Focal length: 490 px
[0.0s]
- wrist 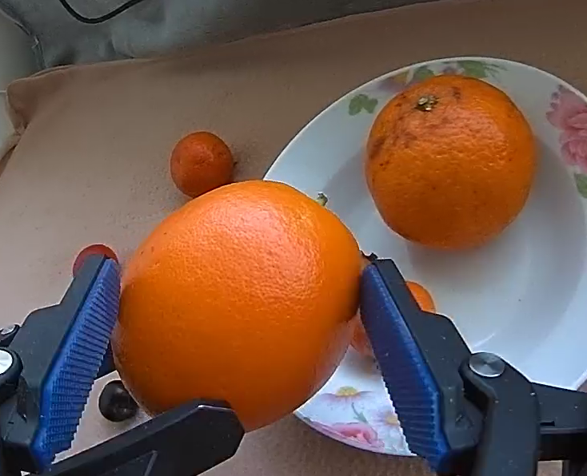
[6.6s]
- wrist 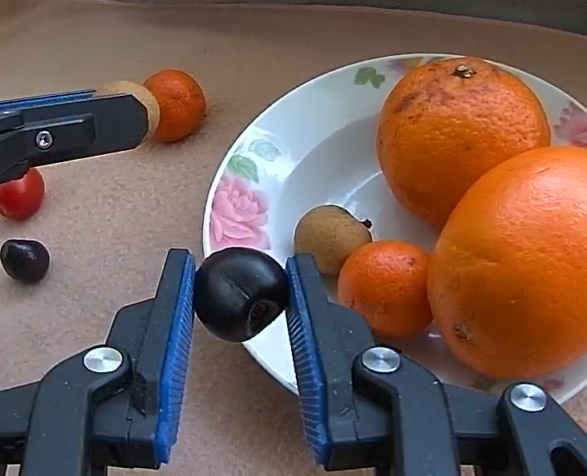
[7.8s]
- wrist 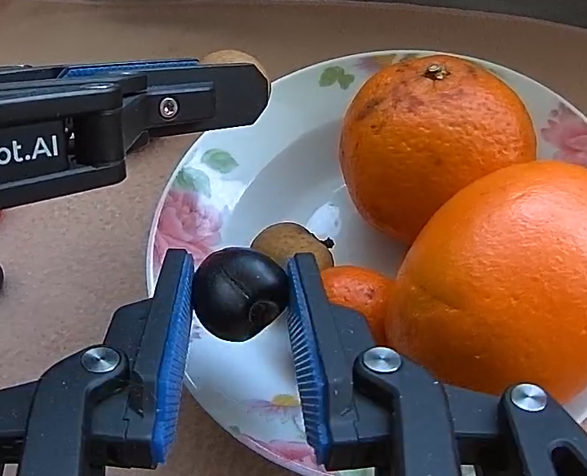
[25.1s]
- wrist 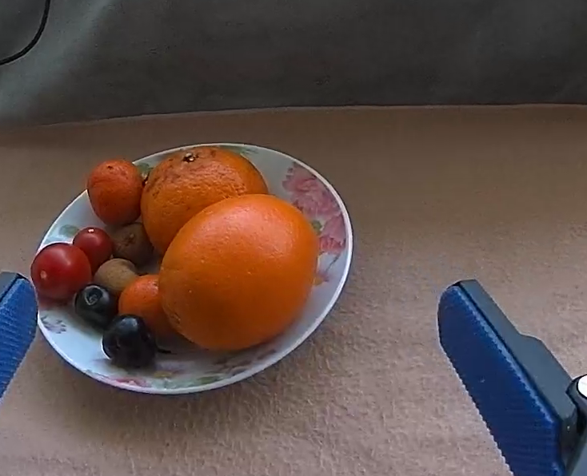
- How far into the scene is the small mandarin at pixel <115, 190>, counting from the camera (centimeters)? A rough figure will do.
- 27 cm
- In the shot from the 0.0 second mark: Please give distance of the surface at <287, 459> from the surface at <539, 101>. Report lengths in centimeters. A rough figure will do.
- 19 cm
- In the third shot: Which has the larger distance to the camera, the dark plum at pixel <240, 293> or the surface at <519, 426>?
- The dark plum at pixel <240, 293>
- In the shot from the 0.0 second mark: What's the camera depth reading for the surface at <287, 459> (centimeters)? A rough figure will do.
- 20 cm
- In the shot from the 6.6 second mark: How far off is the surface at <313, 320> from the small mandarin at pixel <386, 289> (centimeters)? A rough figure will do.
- 7 cm
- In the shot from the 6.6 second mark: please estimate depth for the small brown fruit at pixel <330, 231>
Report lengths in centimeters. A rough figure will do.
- 18 cm
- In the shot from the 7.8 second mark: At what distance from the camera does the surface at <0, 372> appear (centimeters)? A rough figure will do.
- 18 cm
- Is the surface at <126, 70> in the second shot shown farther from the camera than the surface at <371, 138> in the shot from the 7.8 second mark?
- Yes
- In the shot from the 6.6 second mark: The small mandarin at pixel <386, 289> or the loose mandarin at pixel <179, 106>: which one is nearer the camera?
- The small mandarin
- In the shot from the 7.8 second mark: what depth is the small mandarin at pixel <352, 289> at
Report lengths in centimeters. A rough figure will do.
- 14 cm
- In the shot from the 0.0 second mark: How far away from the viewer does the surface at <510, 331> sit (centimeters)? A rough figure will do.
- 18 cm
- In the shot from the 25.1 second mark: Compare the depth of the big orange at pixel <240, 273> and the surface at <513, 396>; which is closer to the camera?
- The surface at <513, 396>
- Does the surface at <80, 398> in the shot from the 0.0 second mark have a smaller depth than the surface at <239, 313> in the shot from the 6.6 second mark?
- Yes
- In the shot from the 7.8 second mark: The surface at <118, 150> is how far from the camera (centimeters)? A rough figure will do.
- 9 cm
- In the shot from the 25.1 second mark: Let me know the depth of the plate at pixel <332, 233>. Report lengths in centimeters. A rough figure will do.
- 26 cm
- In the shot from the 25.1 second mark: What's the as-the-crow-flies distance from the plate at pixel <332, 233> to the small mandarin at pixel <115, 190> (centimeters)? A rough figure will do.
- 12 cm
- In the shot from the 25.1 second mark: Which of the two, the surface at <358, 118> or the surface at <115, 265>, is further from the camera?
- The surface at <358, 118>
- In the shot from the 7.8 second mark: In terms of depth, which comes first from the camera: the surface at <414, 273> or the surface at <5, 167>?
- The surface at <5, 167>
